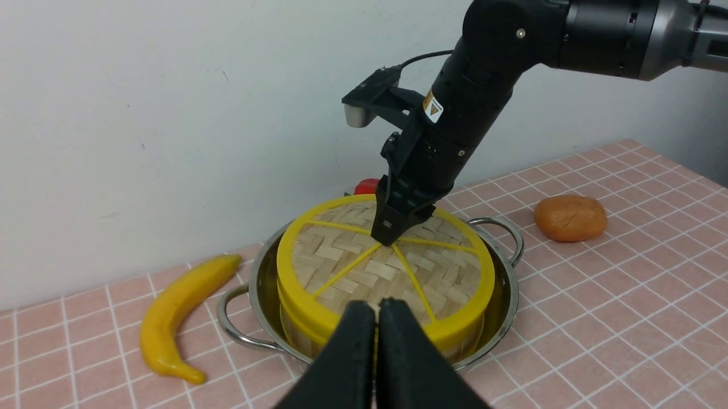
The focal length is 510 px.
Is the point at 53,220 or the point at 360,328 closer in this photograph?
the point at 360,328

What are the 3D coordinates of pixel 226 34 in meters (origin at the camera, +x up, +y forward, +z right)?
(0.177, 0.519, -0.141)

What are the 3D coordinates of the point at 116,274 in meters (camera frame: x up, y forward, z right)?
(-0.075, 0.606, -0.294)

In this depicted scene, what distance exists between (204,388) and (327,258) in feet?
0.548

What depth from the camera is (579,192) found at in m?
0.792

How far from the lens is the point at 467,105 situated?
0.375m

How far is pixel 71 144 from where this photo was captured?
1.660ft

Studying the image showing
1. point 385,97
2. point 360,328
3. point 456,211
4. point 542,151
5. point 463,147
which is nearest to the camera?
point 360,328

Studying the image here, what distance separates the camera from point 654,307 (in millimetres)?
588

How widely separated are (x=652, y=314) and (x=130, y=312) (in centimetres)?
57.6

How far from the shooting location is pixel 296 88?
58.7 cm

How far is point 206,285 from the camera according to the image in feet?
1.880

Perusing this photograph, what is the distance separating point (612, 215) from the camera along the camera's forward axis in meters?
0.745

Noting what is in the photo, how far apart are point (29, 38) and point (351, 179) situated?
0.386 m

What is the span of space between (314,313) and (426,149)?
0.172 metres

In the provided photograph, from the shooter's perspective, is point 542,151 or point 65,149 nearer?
point 65,149

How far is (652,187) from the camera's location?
81.8cm

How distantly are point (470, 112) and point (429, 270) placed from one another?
0.567ft

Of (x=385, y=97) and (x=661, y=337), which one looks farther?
(x=661, y=337)

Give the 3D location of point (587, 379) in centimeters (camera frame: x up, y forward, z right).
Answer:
(-16.3, 50.0, 21.3)

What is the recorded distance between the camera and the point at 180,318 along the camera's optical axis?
0.541m

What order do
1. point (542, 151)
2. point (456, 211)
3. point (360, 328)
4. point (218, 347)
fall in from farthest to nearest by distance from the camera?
point (542, 151)
point (456, 211)
point (218, 347)
point (360, 328)

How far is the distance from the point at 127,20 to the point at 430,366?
0.492 m
